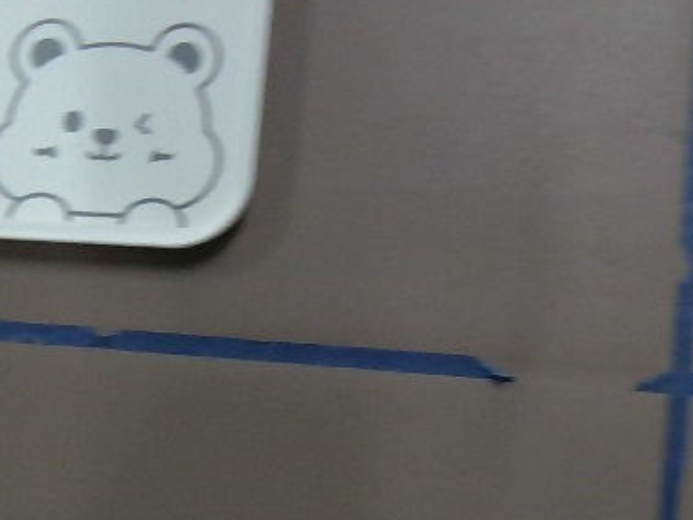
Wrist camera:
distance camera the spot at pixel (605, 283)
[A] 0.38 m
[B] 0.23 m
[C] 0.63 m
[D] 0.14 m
A
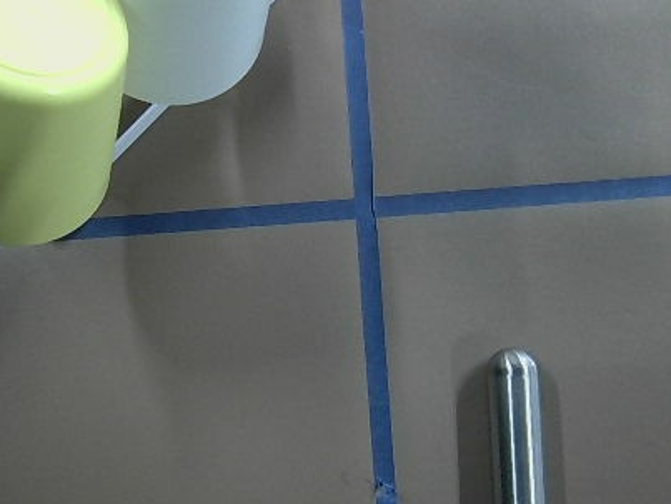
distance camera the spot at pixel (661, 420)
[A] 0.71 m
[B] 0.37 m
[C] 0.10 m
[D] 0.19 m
B
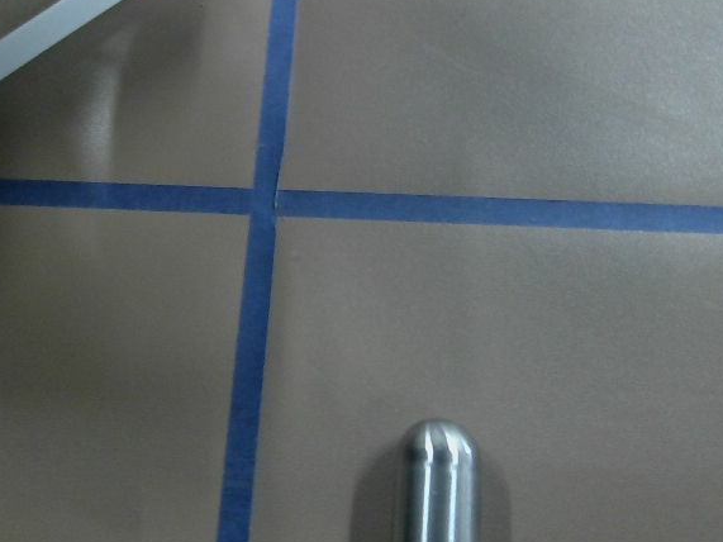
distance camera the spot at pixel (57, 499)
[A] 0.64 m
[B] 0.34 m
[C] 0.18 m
C
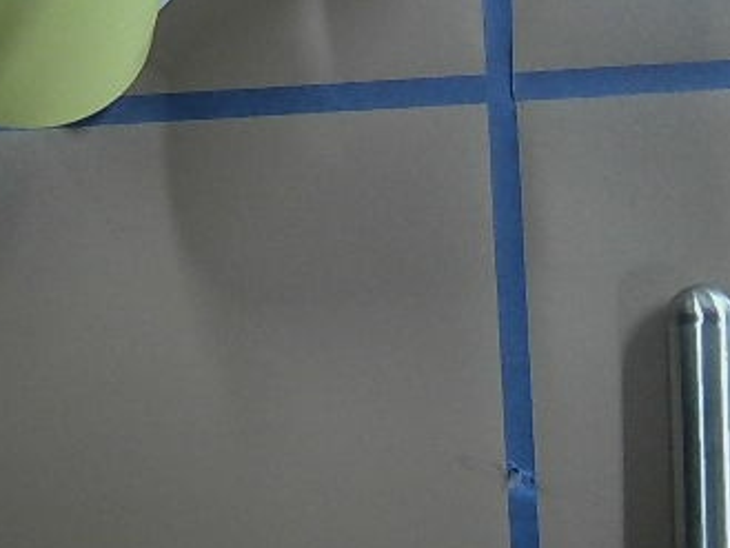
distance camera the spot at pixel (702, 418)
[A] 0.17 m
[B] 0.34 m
B
